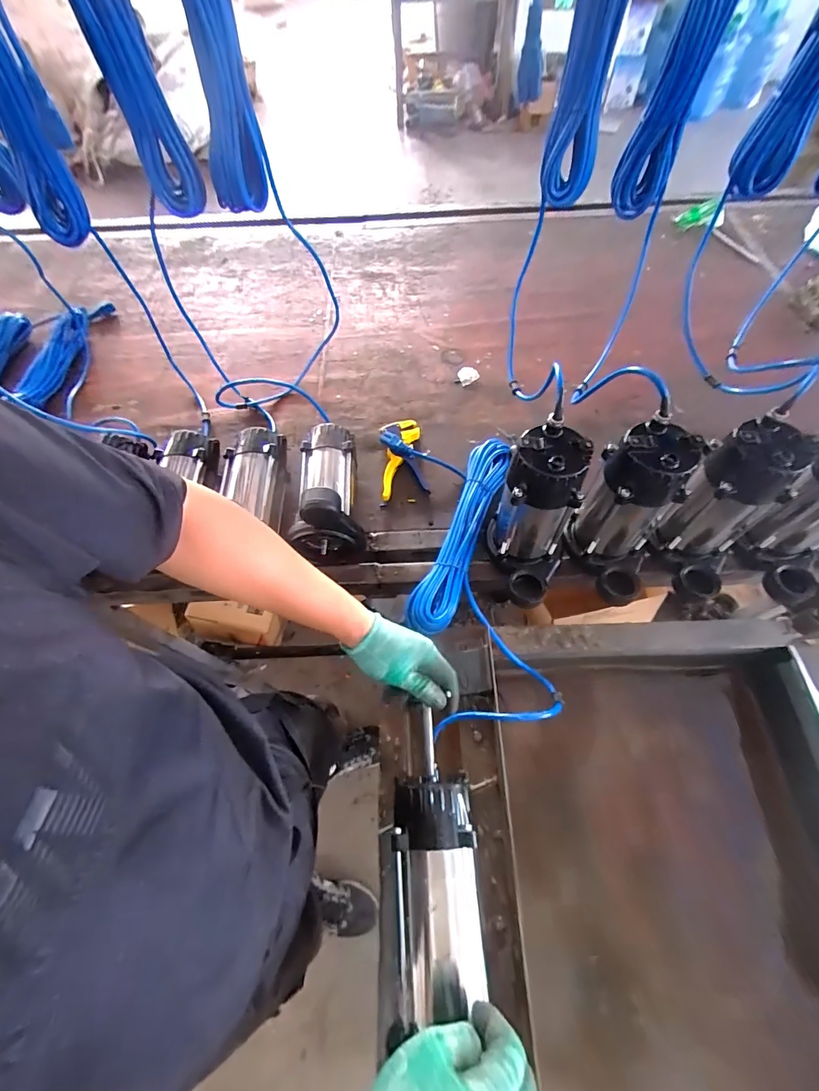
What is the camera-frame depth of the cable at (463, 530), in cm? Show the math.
Opposite edges: (503, 441), (420, 633)
Physical size across the view ≈ 33.8 cm
Size in the image = sqrt((503 - 420)^2 + (633 - 441)^2) = 209 px
Focal length ≈ 430 px
Distance from the camera = focal length * physical size / size in the image = 430 * 33.8 / 209 = 69.5 cm
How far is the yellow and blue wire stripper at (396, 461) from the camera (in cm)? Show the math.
Opposite edges: (413, 420), (423, 492)
Physical size across the view ≈ 13.6 cm
Size in the image = sqrt((423 - 413)^2 + (492 - 420)^2) = 73 px
Distance from the camera = focal length * physical size / size in the image = 430 * 13.6 / 73 = 80.1 cm
